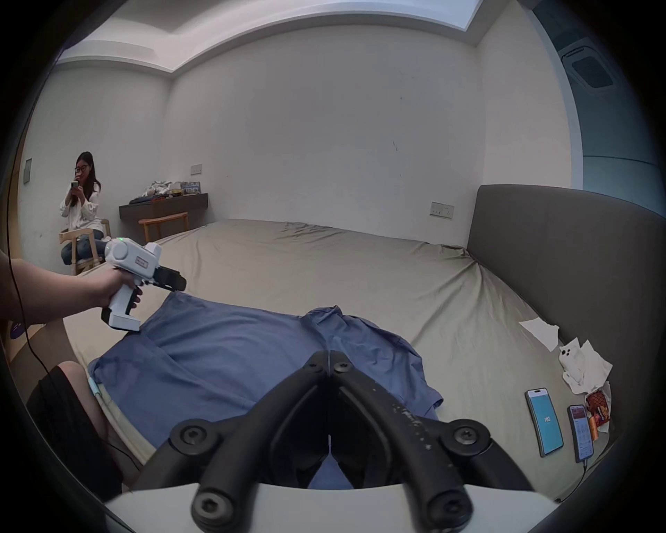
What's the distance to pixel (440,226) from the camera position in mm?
1263 mm
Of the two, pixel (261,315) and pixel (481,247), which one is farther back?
pixel (481,247)
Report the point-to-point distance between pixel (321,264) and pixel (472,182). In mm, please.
1240 mm
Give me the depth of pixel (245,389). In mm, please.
247 mm
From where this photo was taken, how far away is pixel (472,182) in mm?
1090 mm
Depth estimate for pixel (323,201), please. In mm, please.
1381 mm
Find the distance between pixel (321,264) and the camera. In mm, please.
777 mm
